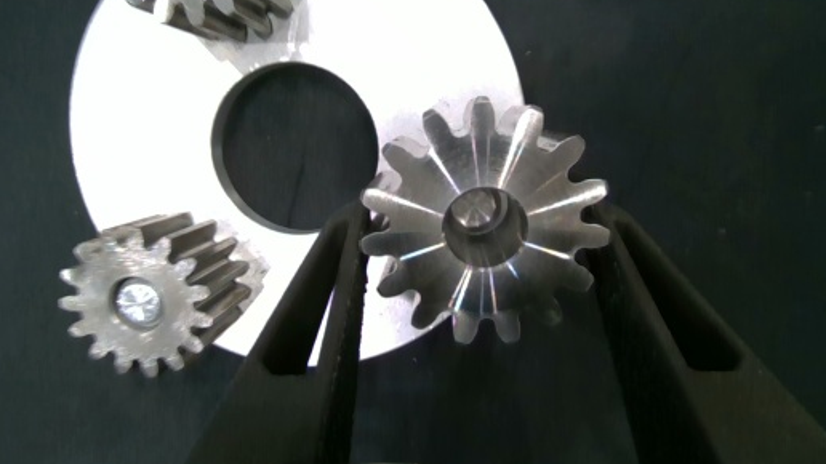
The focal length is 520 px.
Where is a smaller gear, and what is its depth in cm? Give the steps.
Location: (159, 300)
Endpoints: (101, 234), (209, 341)
Span in the image = √((209 − 101)² + (341 − 234)²) = 152 px
Actual span ≈ 3.9 cm
Distance = focal length × actual span ÷ span in the image = 520 × 3.9 ÷ 152 = 13.3 cm
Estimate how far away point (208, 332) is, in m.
0.145
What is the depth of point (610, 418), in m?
0.173
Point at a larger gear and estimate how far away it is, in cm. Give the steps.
Location: (514, 237)
Endpoints: (485, 100), (485, 317)
Span in the image = 317 − 100 = 217 px
Actual span ≈ 4.1 cm
Distance = focal length × actual span ÷ span in the image = 520 × 4.1 ÷ 217 = 9.8 cm
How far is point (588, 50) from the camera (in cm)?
15.0
